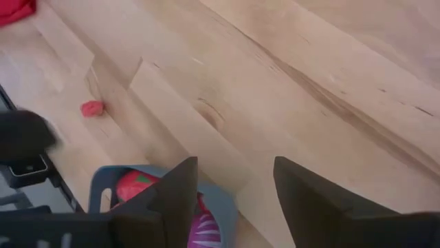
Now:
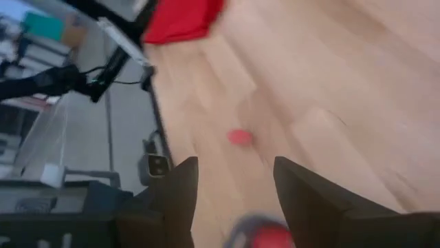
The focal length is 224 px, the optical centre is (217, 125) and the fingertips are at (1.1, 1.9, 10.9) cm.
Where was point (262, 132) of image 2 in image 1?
[111, 98]
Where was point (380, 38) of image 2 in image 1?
out of view
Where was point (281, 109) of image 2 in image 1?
[119, 72]
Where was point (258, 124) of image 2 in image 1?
[106, 91]
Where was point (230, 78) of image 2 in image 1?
[71, 53]
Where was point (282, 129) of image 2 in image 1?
[125, 90]
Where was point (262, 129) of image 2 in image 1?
[111, 95]
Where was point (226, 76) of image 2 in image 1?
[67, 52]
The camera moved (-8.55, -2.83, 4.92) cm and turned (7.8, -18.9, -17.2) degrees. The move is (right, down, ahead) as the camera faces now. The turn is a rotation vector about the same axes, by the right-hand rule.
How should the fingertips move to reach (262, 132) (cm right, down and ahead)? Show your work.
Same point in image 1: (111, 98)
Lens distortion: small
Without the rotation = (111, 98) rotated by (-7.8, 18.9, 17.2) degrees = (198, 113)
Parallax in x = 198 - 262 = -64 px
Pixels from centre = 198 - 217 = -19 px
Depth = (focal length * move right - pixels from centre * move ahead) / parallax = (224 * (-8.55) - (-19) * 4.92) / (-64) = (-1915.2 - (-93.48)) / (-64) = -1821.72 / (-64) = 28.5 cm
Right of the camera = (x - centre x) * depth / focal length = (262 - 217) * 28.5 / 224 = 5.7 cm
Down from the camera = (y - centre y) * depth / focal length = (132 - 125) * 28.5 / 224 = 0.9 cm
Offset = (right, down, depth) - fingertips = (5.7, 0.9, 28.5) - (1.1, 1.9, 10.9) = (4.6, -1.0, 17.6) cm
Would the fingertips close on that exact spot? no
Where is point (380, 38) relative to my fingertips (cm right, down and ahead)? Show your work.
Same point in image 1: out of view, so can't triangulate
Depth by eye ~ 21.8 cm
Right of the camera ~ 16.1 cm
Down from the camera ~ -8.6 cm
Offset = (right, down, depth) - fingertips = (16.1, -8.6, 21.8) - (1.1, 1.9, 10.9) = (15.0, -10.5, 10.9) cm
Would the fingertips close on that exact spot? no
